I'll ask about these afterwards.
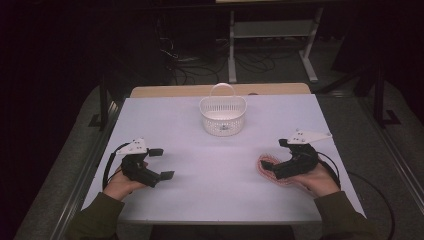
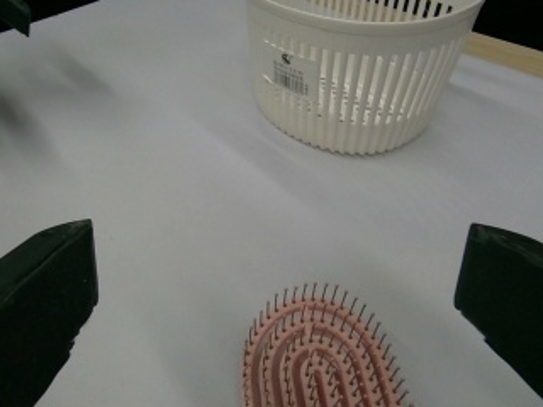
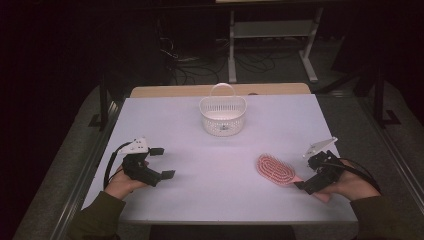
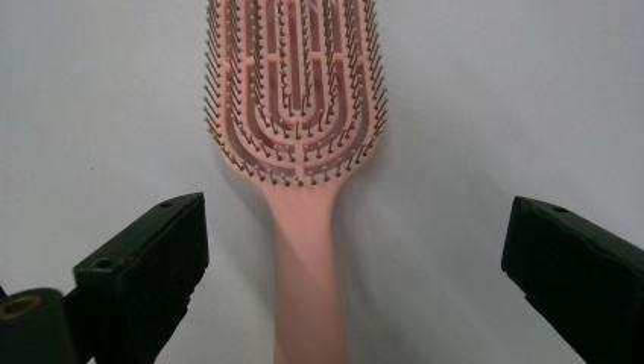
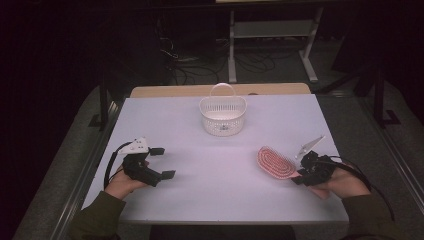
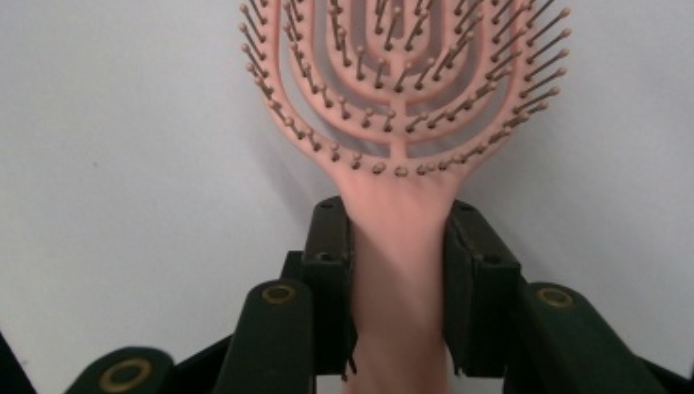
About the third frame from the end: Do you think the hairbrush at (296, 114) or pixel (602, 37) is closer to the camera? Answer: The hairbrush at (296, 114)
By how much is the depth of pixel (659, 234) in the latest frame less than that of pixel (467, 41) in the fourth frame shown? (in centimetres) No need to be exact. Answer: 4 cm
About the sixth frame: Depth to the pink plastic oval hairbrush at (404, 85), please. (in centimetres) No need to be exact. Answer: 8 cm
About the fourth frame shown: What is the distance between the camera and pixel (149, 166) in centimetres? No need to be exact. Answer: 14 cm
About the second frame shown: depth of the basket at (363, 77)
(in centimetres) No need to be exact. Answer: 23 cm
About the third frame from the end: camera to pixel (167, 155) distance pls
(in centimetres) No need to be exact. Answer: 14 cm
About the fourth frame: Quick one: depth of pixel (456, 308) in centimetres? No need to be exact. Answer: 13 cm
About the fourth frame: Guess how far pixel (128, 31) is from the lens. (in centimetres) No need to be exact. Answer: 15 cm
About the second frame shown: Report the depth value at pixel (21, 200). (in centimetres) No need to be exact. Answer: 26 cm
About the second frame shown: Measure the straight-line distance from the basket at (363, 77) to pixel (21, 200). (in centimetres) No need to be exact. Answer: 26 cm
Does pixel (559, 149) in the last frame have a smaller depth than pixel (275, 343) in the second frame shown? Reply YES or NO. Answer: YES
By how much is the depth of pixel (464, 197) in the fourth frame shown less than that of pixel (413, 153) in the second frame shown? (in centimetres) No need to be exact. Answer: 14 cm
